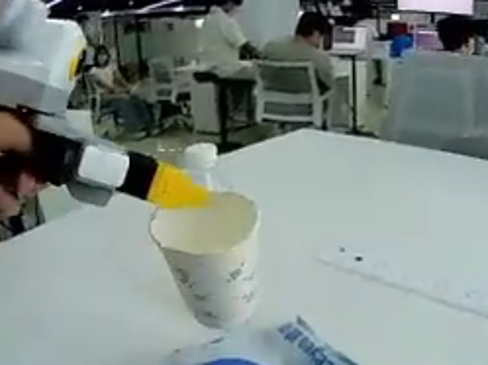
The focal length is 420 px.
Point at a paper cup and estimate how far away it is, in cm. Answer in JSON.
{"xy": [206, 256], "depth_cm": 25.0}
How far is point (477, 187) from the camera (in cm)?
76.3
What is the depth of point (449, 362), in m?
0.356
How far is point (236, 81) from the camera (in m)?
3.649
